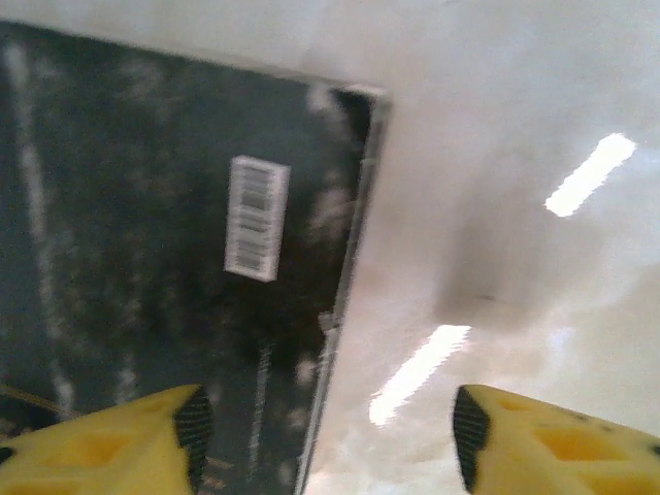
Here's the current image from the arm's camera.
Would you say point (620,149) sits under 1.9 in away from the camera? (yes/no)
No

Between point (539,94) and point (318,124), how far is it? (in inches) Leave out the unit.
1.9

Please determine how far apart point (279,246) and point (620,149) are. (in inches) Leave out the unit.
2.9

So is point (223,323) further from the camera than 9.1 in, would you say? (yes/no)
No

